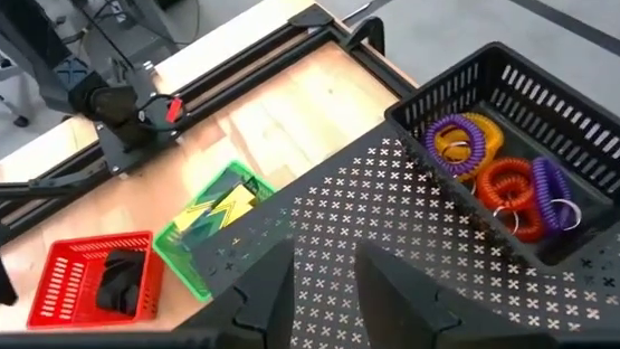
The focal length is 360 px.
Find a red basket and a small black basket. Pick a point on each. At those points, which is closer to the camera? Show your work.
Red basket: at (64, 308), depth ~ 46.7 cm
Small black basket: at (558, 126), depth ~ 27.1 cm
Depths: 27.1 < 46.7
Closer to the camera: small black basket
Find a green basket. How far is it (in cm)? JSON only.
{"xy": [168, 246], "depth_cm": 44.9}
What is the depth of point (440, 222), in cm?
28.5
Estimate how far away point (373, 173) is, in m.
0.315
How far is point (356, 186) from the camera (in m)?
0.313
